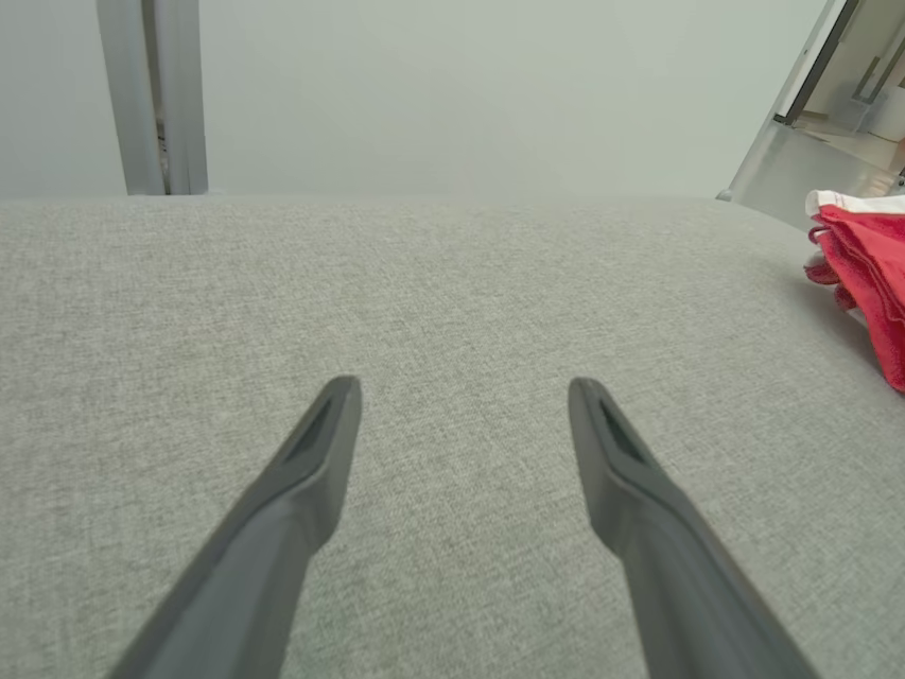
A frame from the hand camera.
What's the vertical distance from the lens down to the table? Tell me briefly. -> The camera is at 11.6 cm.
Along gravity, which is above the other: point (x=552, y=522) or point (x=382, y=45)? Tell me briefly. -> Point (x=382, y=45) is higher.
